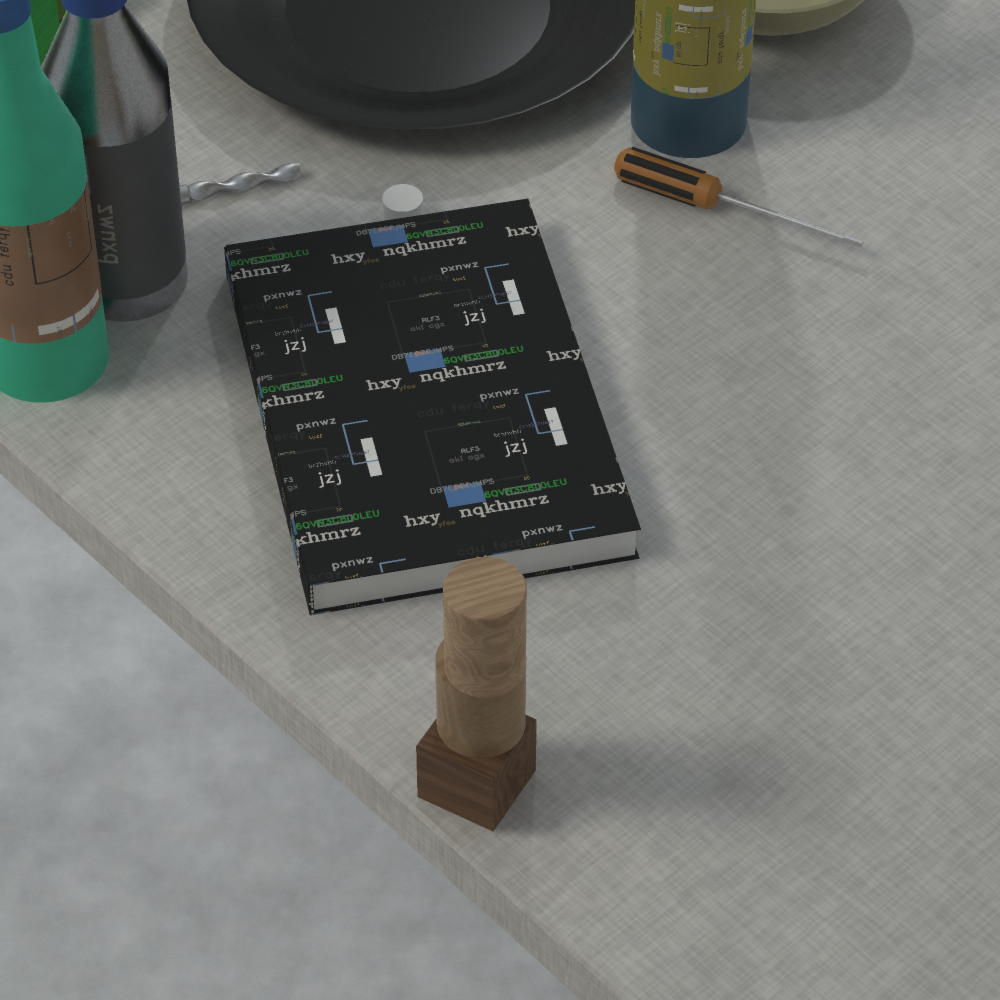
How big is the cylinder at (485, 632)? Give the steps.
Real span: about 5.9 cm
Edges: (485, 557), (485, 697)
Span in the image = 697 - 557 = 140 px
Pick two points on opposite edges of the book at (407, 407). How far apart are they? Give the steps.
Real span: about 15.5 cm
Edges: (267, 442), (584, 364)
Span in the image = sqrt((584 - 267)^2 + (442 - 364)^2) = 326 px
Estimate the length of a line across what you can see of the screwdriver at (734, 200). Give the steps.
Real span: about 13.2 cm
Edges: (616, 160), (862, 245)
Span in the image = sqrt((862 - 616)^2 + (245 - 160)^2) = 260 px
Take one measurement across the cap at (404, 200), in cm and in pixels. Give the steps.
Real span: about 2.0 cm
Edges: (382, 202), (422, 200)
Span in the image = sqrt((422 - 382)^2 + (202 - 200)^2) = 40 px
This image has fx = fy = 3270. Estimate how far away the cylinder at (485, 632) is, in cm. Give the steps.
Distance = focal length * real span / span in the image = 3270 * 5.9 / 140 = 137.8 cm
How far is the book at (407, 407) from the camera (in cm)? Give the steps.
Distance = focal length * real span / span in the image = 3270 * 15.5 / 326 = 155.5 cm
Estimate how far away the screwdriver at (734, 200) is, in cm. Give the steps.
Distance = focal length * real span / span in the image = 3270 * 13.2 / 260 = 166.0 cm
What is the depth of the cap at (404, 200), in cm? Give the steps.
Distance = focal length * real span / span in the image = 3270 * 2.0 / 40 = 163.5 cm
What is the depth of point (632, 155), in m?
1.644
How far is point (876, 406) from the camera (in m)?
1.553
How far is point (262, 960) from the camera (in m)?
2.272
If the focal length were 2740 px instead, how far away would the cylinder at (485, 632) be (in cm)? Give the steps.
Distance = focal length * real span / span in the image = 2740 * 5.9 / 140 = 115.5 cm
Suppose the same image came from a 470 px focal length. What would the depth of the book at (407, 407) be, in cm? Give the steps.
Distance = focal length * real span / span in the image = 470 * 15.5 / 326 = 22.3 cm
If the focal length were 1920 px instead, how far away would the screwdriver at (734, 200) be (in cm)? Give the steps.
Distance = focal length * real span / span in the image = 1920 * 13.2 / 260 = 97.5 cm
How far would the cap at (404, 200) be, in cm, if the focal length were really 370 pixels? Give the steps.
Distance = focal length * real span / span in the image = 370 * 2.0 / 40 = 18.5 cm
